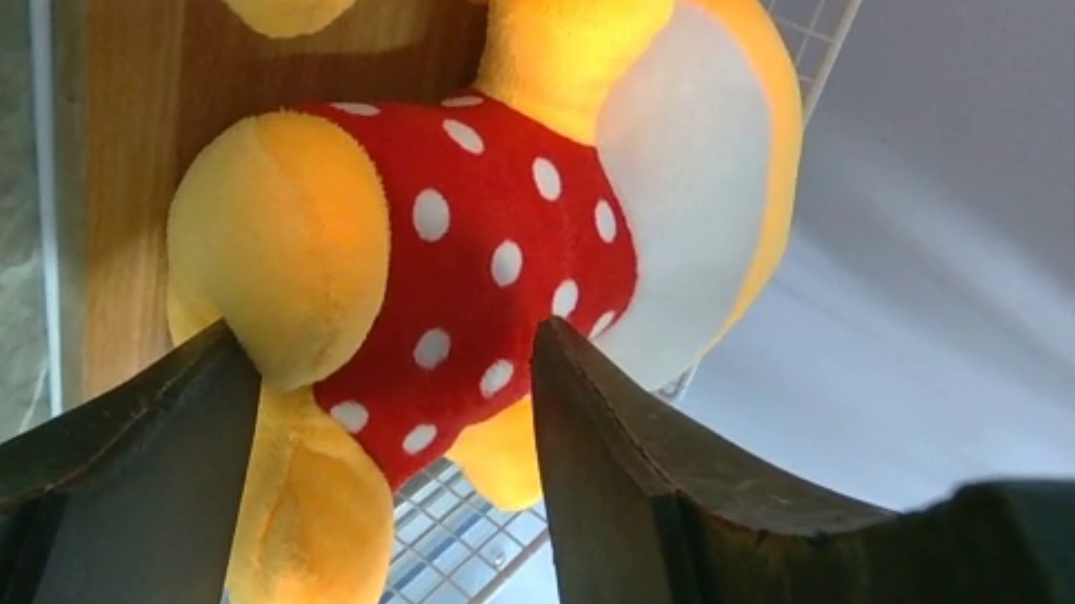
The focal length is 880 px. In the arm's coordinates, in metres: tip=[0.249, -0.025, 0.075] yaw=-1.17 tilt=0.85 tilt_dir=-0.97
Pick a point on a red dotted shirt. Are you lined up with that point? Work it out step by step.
Red dotted shirt: at (511, 236)
Spot straight below the gripper: (391, 334)
Offset right in the image ≈ 0.027 m
Offset up in the image ≈ 0.007 m
Image right, in the arm's axes = (cos(yaw), sin(yaw)) = (cos(-1.17), sin(-1.17)) = (0.390, -0.921)
Image up, in the arm's axes = (-sin(yaw), cos(yaw)) = (0.921, 0.390)
Move = offset right · image right + offset up · image up = 0.027 · (0.390, -0.921) + 0.007 · (0.921, 0.390) = (0.017, -0.022) m
Target = tip + move = (0.249, -0.025) + (0.017, -0.022) = (0.266, -0.047) m
Distance to move = √(0.017² + (-0.022)²) = 0.028 m
Lined up (within 0.02 m)? 0.028 ≥ 0.02, so no
